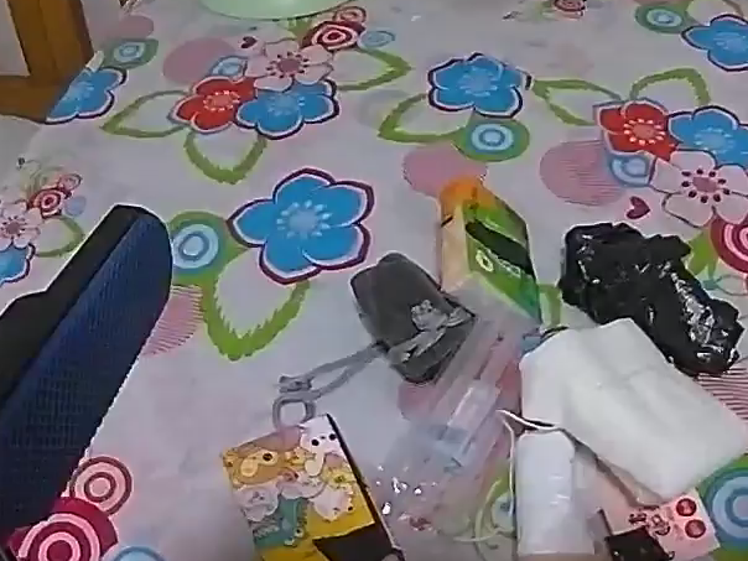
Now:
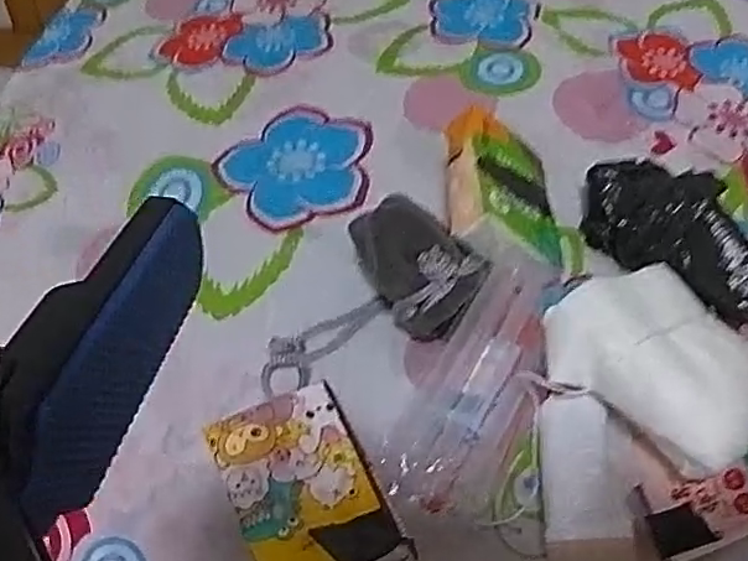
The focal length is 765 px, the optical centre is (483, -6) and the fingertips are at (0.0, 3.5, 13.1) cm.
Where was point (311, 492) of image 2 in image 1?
[315, 508]
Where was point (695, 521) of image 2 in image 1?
[650, 543]
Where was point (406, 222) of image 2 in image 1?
[402, 277]
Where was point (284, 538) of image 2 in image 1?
[290, 546]
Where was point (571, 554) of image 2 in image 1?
out of view
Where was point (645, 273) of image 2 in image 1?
[613, 326]
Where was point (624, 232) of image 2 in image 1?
[597, 289]
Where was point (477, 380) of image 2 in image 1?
[460, 416]
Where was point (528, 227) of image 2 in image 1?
[510, 284]
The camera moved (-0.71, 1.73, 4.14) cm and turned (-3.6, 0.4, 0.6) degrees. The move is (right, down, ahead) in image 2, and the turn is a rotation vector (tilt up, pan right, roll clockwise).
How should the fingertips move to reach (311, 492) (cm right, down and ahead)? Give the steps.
Same point in image 1: (315, 508)
Lens distortion: too large to triangulate
Estimated depth ~ 20.9 cm
Right of the camera ~ -5.7 cm
Down from the camera ~ 16.4 cm
Offset = (right, down, depth) - fingertips = (-5.7, 16.4, 20.9) - (0.0, 3.5, 13.1) = (-5.7, 12.9, 7.8) cm
Would the fingertips close on that exact spot? no
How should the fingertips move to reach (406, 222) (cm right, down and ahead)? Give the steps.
Same point in image 1: (402, 277)
Lens distortion: too large to triangulate
Estimated depth ~ 28.6 cm
Right of the camera ~ -3.0 cm
Down from the camera ~ 8.8 cm
Offset = (right, down, depth) - fingertips = (-3.0, 8.8, 28.6) - (0.0, 3.5, 13.1) = (-3.0, 5.3, 15.5) cm
Would the fingertips close on that exact spot? no
